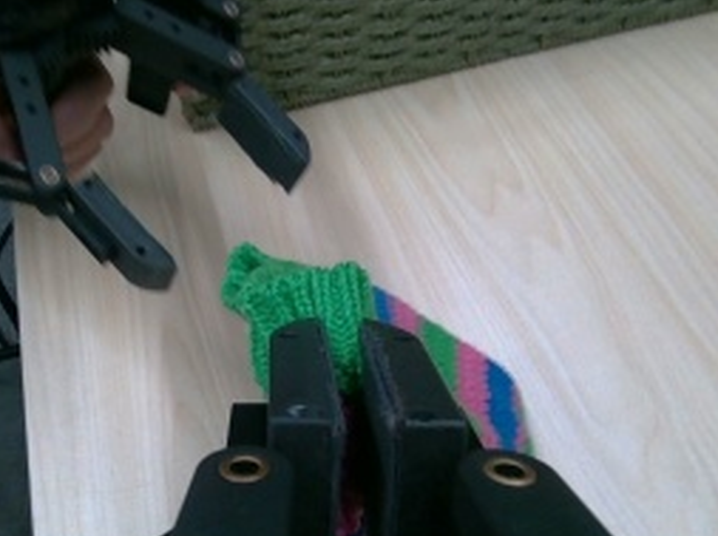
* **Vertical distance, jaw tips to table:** 144 mm.
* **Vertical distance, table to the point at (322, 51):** 33 mm.
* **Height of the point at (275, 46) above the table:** 42 mm.
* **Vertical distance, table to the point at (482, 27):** 24 mm.
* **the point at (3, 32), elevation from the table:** 131 mm.
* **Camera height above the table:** 244 mm.
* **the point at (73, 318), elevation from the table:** 0 mm.
